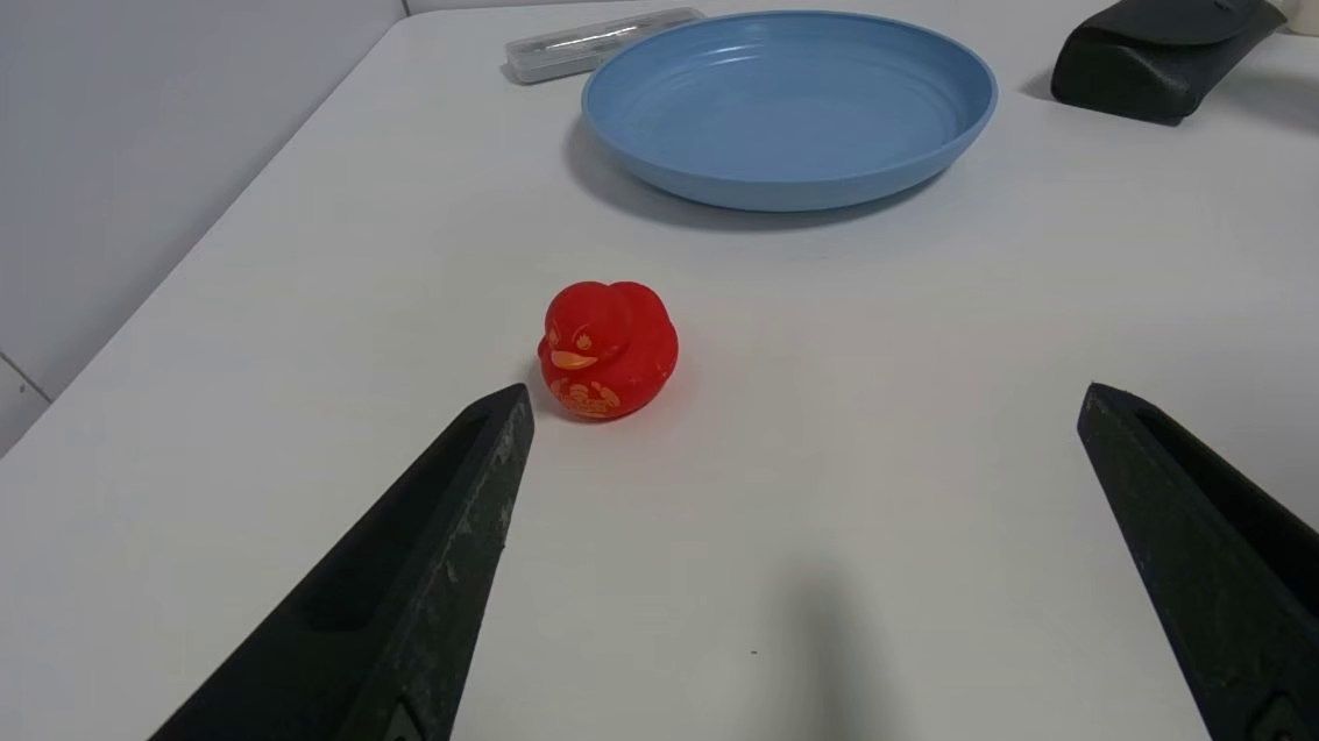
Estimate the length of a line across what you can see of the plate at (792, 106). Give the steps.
Actual span ≈ 19.4 cm
Edge pixels: (580, 112), (993, 112)
Span in the image = 993 - 580 = 413 px
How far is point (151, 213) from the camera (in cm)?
33.0
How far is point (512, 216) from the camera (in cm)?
34.4
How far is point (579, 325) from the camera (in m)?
0.228
